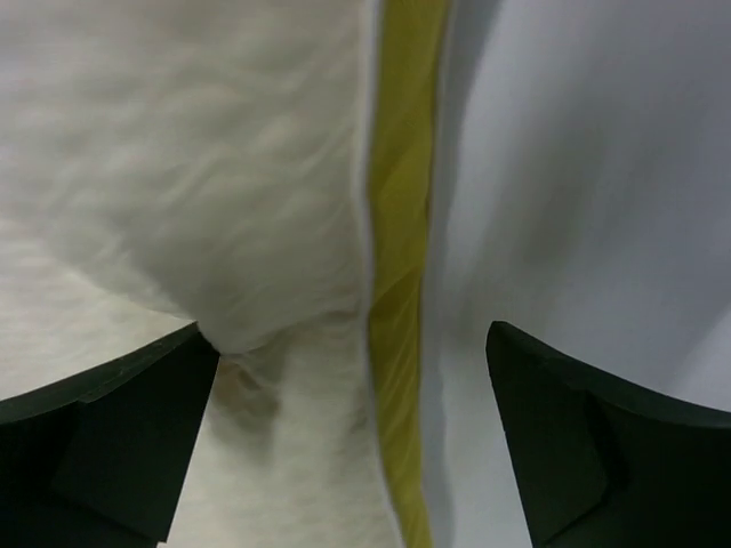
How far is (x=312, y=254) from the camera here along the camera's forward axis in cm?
12.5

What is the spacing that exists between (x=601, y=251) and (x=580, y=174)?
0.091ft

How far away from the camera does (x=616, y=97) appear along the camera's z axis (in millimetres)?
115

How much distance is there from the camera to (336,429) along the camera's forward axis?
0.16 m

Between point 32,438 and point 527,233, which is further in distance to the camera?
point 527,233

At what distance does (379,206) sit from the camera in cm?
12.2

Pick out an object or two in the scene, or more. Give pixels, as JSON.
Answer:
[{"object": "yellow edge band", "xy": [400, 227]}]

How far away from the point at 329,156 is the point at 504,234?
0.229 feet

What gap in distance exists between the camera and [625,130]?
119 mm

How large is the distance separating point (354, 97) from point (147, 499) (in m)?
0.11

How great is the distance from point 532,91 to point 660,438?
9.7 centimetres

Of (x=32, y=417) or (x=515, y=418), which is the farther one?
(x=515, y=418)

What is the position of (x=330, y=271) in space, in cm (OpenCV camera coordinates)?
(-1.1, -0.3, 12.9)

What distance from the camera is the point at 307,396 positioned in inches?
5.90

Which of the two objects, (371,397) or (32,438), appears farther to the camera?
(371,397)

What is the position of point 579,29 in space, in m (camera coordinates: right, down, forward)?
(0.053, -0.063, 0.110)

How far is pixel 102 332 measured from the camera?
14.0 cm

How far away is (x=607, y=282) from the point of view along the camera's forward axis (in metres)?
0.15
